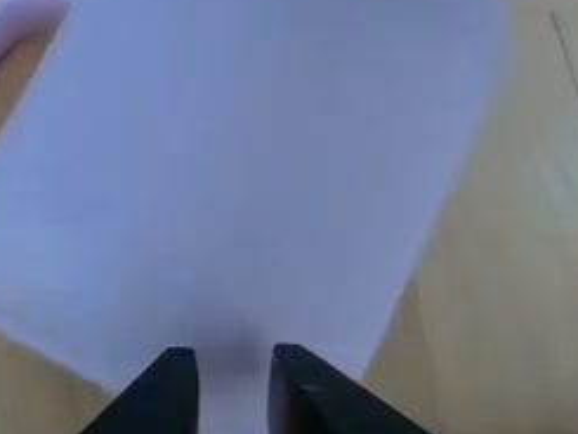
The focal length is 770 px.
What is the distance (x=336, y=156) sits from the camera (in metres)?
0.13

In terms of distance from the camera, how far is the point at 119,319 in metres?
0.12

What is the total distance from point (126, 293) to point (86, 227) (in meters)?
0.01

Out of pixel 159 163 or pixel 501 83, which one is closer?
pixel 159 163

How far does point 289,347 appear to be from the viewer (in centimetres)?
10.3

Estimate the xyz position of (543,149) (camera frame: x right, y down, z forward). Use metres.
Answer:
(0.072, -0.019, 0.235)

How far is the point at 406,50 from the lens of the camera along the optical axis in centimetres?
13.9

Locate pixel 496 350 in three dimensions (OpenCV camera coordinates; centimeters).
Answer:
(5.5, 3.6, 21.6)

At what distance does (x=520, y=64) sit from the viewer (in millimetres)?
240

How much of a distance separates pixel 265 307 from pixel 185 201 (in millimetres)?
22

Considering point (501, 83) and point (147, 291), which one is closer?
point (147, 291)

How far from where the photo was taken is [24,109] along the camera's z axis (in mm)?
133

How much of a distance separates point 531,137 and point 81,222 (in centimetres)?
15.4

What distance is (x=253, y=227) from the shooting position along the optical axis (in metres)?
0.13

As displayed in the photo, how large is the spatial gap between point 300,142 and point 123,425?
0.221 feet

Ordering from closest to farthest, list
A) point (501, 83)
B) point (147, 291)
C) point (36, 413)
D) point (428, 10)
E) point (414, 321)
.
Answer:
point (147, 291)
point (428, 10)
point (36, 413)
point (414, 321)
point (501, 83)

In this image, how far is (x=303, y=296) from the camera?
5.06 inches

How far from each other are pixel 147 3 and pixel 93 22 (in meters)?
0.01

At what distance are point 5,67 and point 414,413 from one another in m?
0.14

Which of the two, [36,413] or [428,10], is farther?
[36,413]

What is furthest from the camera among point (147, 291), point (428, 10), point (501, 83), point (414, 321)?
point (501, 83)

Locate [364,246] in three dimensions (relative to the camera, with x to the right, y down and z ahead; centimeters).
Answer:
(1.2, 0.5, 13.6)

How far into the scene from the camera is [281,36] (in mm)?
130
